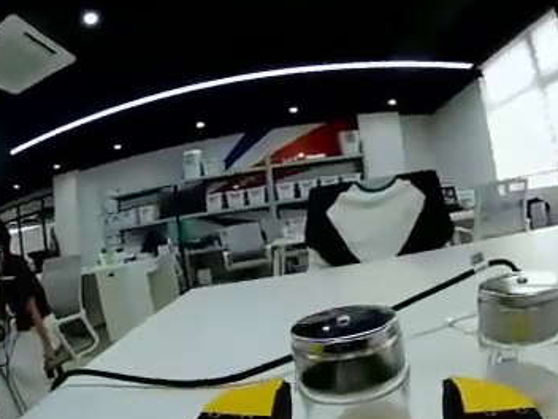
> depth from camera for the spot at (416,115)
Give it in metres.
That's 5.15 m.
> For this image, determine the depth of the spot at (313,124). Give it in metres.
5.33 m from the camera.
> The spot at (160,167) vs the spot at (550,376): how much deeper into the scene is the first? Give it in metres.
Around 5.27 m deeper.
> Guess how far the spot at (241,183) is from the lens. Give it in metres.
Somewhere near 5.21 m.
